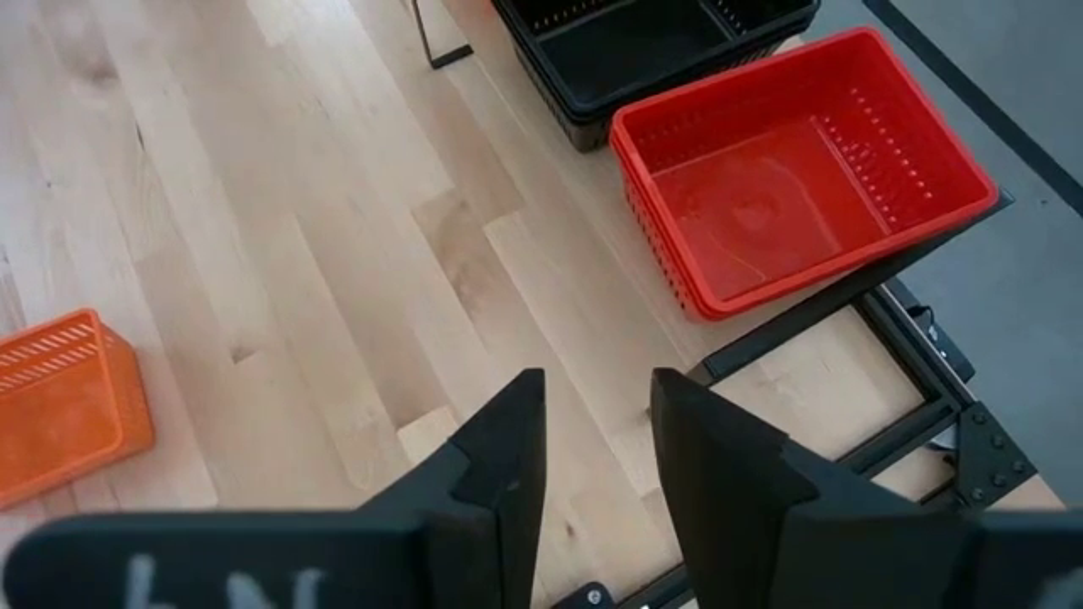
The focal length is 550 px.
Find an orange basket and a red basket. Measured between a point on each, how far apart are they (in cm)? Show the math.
Orange basket: at (73, 403), depth ≈ 44.4 cm
Red basket: at (799, 166), depth ≈ 33.3 cm
Offset in the image plane ≈ 56.5 cm
Depth offset = 44.4 − 33.3 = 11.1 cm
Distance = √(offset in the image plane² + depth offset²) = √(56.5² + 11.1²) = 57.6 cm
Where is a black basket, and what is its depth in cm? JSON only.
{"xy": [606, 51], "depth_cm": 36.2}
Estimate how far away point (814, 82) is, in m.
0.31
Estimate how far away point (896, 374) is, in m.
0.46
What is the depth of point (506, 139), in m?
0.53
